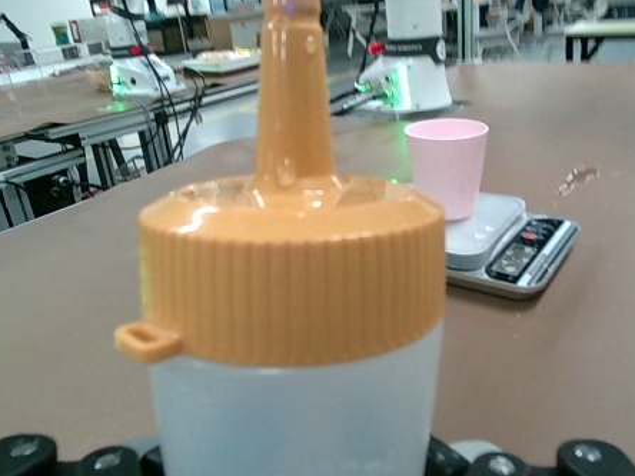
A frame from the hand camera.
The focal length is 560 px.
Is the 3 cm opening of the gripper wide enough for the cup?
no
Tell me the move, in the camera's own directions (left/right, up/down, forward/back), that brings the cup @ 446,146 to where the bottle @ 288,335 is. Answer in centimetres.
8.8 cm to the left, then 7.0 cm down, then 39.8 cm back
